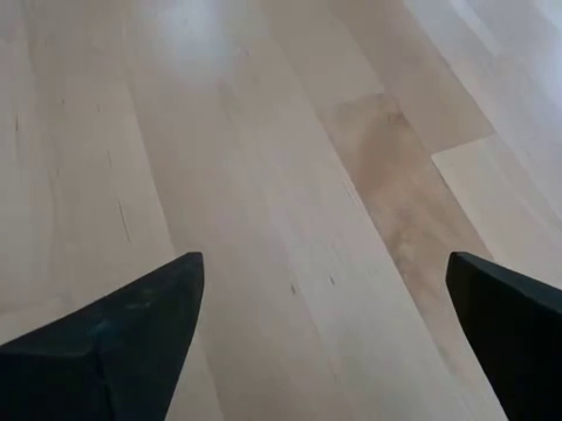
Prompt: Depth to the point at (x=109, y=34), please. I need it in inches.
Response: 9.2 inches

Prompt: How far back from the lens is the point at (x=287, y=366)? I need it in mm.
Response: 157 millimetres

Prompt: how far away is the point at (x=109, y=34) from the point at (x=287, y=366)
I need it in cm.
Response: 21.5 centimetres

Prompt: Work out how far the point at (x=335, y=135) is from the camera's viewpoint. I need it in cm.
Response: 21.0 centimetres

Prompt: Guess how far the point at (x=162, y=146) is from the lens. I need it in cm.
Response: 20.0 centimetres

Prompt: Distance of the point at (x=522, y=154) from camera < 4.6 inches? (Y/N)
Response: N

